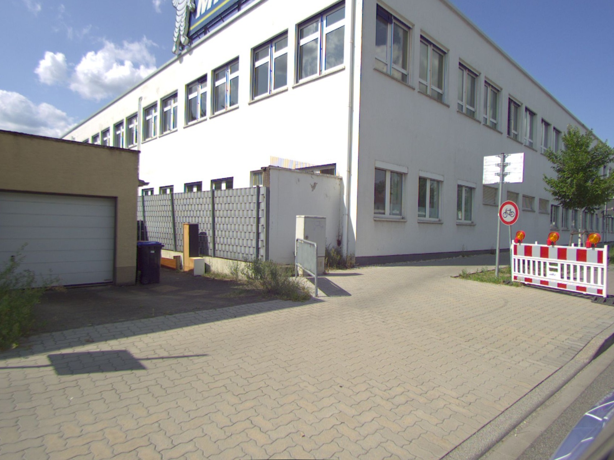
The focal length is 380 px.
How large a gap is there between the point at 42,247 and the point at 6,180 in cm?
157

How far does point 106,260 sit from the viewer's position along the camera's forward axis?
9.36 meters

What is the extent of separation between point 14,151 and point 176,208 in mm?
5928

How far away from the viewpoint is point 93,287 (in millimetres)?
8830

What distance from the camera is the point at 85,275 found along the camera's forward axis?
9042 mm

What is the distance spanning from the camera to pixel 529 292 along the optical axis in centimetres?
839

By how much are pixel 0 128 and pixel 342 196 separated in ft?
28.9

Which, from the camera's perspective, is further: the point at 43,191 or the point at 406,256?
the point at 406,256

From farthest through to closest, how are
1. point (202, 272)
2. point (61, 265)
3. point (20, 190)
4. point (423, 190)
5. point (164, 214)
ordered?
point (423, 190) > point (164, 214) > point (202, 272) > point (61, 265) > point (20, 190)

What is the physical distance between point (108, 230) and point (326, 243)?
18.0 ft

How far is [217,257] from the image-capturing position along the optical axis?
38.5 ft

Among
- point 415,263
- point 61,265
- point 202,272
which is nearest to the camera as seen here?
point 61,265

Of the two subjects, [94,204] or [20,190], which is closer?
[20,190]

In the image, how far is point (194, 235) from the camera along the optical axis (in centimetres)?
1199

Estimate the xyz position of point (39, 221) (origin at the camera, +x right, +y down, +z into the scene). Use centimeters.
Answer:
(-602, -19, 833)

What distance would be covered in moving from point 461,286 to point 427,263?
431 centimetres

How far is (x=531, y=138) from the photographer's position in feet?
77.4

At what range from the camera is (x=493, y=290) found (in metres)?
8.35

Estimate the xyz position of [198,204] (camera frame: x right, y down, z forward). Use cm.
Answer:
(-358, -81, 1245)

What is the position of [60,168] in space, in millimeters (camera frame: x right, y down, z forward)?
(-5541, -1329, 8342)

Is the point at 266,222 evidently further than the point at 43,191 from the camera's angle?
Yes

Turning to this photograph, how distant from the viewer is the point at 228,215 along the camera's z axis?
11.4 meters

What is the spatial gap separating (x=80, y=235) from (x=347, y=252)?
24.0ft
